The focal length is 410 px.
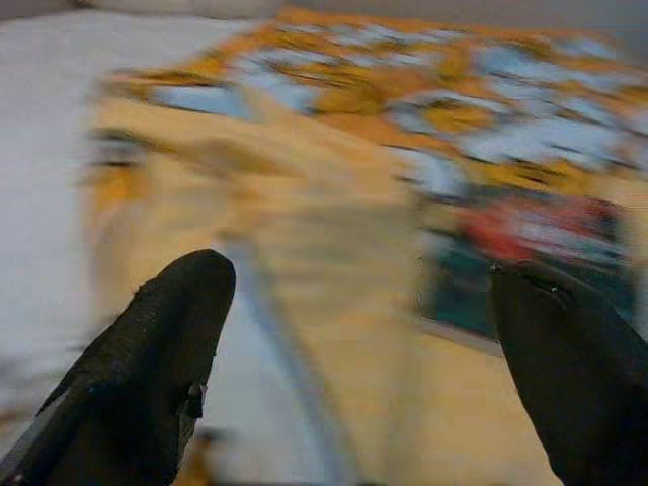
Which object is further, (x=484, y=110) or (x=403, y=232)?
(x=484, y=110)

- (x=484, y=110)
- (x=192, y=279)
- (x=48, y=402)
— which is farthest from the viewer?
(x=484, y=110)

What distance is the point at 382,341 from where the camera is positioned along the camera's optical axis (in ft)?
0.70

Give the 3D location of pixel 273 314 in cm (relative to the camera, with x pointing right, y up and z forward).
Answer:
(-2.7, -3.5, 21.2)

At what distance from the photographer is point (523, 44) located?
0.87 metres

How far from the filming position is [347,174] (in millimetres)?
292

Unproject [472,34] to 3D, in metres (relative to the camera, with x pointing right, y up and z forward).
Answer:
(0.326, 0.474, 0.936)

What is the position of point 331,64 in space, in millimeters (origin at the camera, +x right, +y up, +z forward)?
(7, 329, 758)

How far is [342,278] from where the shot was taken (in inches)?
8.88

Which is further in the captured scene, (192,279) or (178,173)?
(178,173)

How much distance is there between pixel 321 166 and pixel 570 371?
0.25 meters

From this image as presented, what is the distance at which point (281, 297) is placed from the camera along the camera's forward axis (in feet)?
0.71

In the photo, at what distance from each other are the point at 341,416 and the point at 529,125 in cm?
48.7

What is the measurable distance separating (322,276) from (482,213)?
0.18m

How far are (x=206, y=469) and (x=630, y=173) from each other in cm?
46.4

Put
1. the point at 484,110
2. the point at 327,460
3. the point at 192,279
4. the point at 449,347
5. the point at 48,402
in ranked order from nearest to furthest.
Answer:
the point at 48,402
the point at 192,279
the point at 327,460
the point at 449,347
the point at 484,110

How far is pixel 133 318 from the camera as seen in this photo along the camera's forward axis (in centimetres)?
6.9

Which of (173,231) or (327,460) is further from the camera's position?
(173,231)

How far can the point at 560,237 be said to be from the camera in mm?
330

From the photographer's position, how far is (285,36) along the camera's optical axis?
0.94m

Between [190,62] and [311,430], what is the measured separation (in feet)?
2.65

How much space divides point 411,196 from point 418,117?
0.29m

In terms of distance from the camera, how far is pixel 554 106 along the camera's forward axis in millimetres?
593
